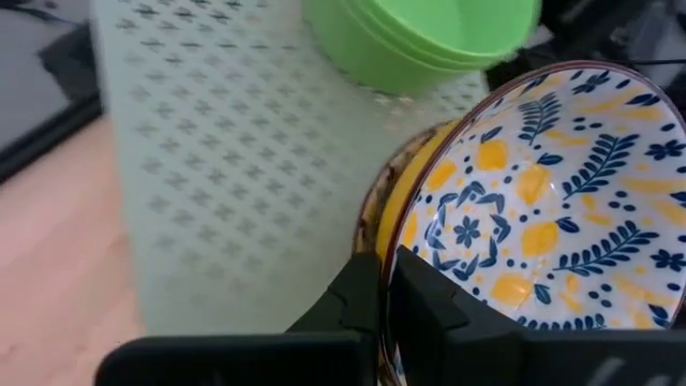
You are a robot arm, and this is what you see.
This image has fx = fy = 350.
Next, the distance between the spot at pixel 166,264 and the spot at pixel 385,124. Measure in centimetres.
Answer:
around 12.9 centimeters
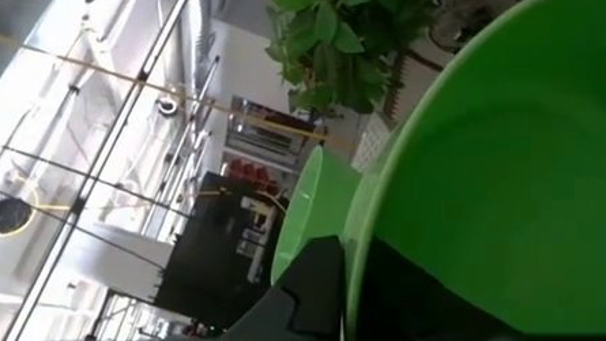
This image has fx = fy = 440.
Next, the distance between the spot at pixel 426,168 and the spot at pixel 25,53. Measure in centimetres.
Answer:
around 287.2 centimeters
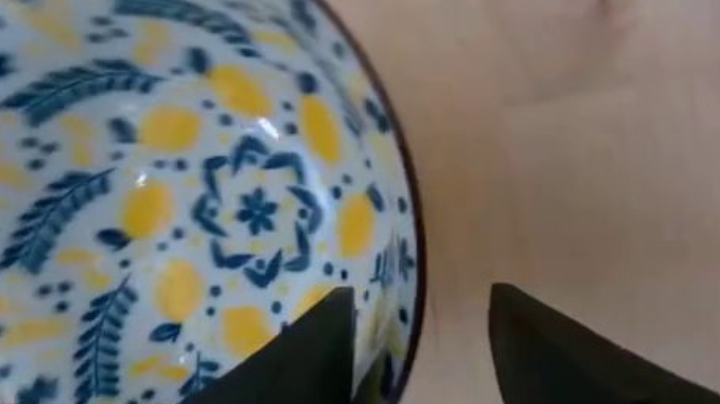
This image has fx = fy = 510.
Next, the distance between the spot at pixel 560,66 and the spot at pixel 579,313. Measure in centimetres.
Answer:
around 5.8 centimeters
